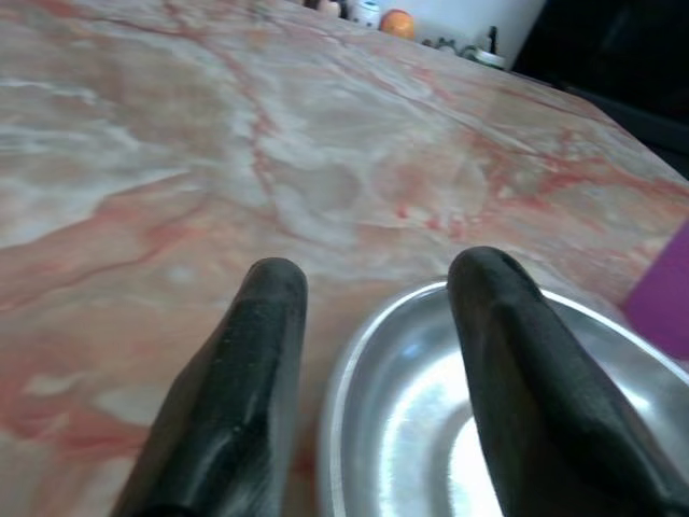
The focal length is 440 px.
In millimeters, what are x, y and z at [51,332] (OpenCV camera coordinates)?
(-114, 28, 167)

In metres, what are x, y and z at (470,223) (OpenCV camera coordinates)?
(0.090, -0.026, 0.325)

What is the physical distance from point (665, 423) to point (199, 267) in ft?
0.753

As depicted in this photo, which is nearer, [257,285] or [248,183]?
[257,285]

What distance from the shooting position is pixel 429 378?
184mm

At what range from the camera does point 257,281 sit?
0.091 metres

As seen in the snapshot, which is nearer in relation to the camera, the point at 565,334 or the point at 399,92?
the point at 565,334

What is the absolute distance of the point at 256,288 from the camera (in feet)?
0.286

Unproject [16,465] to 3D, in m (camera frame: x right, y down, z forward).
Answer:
(-0.100, 0.062, 0.132)

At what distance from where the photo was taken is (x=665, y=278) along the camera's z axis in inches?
10.21

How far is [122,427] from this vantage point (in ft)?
0.485

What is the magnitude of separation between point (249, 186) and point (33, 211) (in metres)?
0.114

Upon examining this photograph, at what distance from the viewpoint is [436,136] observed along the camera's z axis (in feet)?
1.457

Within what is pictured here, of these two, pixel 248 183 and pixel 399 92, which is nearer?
pixel 248 183

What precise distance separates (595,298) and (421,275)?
0.130 meters

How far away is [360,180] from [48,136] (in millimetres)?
200

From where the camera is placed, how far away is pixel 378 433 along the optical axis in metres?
0.155

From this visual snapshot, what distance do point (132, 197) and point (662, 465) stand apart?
250mm

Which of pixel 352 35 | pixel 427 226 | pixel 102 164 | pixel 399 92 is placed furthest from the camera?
pixel 352 35

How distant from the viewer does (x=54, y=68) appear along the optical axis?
32.6cm

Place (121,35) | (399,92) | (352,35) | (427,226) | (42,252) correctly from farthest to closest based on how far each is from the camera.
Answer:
(352,35) → (399,92) → (121,35) → (427,226) → (42,252)

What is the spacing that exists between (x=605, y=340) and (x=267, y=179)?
8.54 inches

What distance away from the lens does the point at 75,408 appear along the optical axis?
148 millimetres
